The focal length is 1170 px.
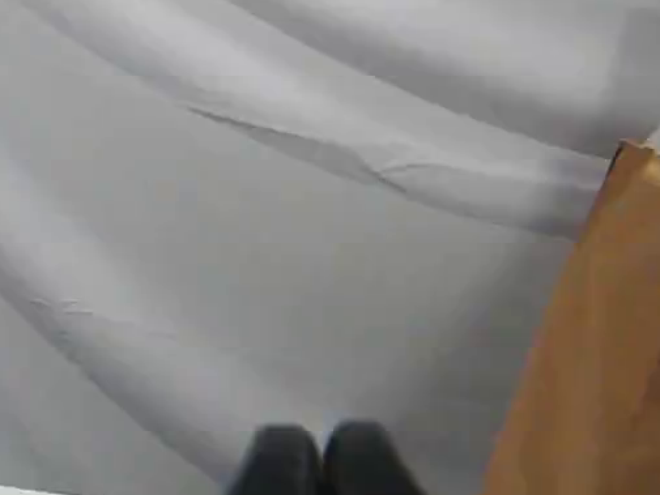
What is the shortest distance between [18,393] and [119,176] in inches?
9.46

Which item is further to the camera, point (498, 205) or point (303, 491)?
point (498, 205)

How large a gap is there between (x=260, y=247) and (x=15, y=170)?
0.253 metres

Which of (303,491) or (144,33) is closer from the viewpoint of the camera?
(303,491)

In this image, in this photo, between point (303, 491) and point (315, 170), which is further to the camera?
point (315, 170)

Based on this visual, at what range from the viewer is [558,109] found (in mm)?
1208

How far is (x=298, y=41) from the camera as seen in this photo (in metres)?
1.145

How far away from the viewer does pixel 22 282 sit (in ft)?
3.833

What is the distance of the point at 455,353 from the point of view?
48.56 inches

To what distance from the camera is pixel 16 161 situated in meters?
1.151

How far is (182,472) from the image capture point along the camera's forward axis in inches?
48.22

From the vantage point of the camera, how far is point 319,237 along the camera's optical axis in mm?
1179

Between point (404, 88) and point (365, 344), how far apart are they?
0.266 metres

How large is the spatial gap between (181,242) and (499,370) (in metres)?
0.361

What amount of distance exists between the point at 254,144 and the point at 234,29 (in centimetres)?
11.3

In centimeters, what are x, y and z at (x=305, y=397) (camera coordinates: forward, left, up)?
(122.5, 2.6, -15.6)

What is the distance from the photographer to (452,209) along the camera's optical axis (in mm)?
1194

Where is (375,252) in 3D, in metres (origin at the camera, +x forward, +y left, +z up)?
(1.193, -0.046, -0.005)

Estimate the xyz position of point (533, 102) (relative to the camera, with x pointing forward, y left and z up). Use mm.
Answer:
(1201, -208, 148)

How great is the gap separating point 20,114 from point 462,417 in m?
0.551

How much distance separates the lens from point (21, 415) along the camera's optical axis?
1.177m
